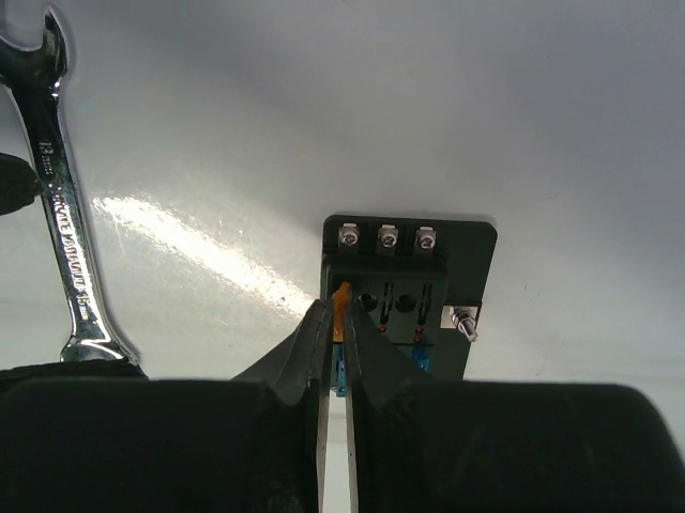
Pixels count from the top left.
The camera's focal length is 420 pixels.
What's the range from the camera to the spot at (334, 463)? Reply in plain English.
The spot at (334, 463) lies at roughly 0.229 m from the camera.
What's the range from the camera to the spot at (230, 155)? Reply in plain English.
The spot at (230, 155) lies at roughly 0.154 m from the camera.
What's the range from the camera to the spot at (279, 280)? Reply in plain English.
The spot at (279, 280) lies at roughly 0.178 m from the camera.
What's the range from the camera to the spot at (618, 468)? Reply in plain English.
The spot at (618, 468) lies at roughly 0.030 m from the camera.
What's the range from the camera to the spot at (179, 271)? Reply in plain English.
The spot at (179, 271) lies at roughly 0.173 m from the camera.
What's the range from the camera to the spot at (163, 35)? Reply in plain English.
The spot at (163, 35) lies at roughly 0.136 m from the camera.
